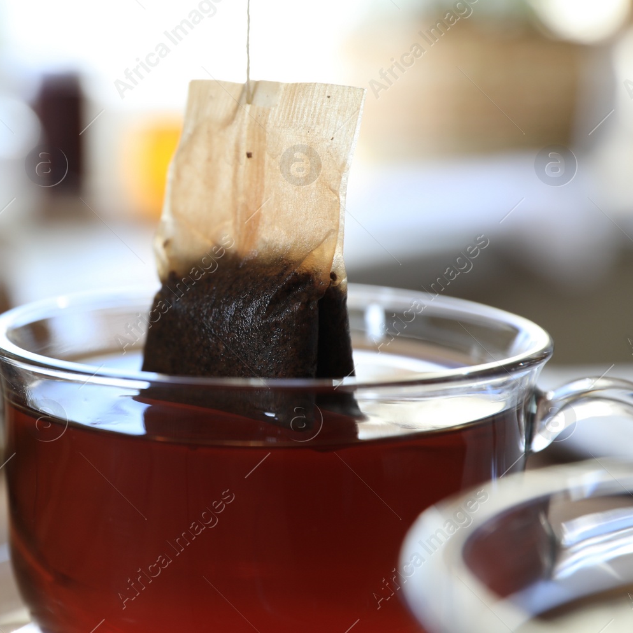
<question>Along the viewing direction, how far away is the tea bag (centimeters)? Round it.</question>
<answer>26</answer>
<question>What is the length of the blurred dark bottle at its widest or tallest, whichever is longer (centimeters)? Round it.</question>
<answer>10</answer>
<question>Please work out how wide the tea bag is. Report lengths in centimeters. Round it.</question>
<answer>3</answer>
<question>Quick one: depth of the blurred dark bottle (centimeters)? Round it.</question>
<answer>112</answer>
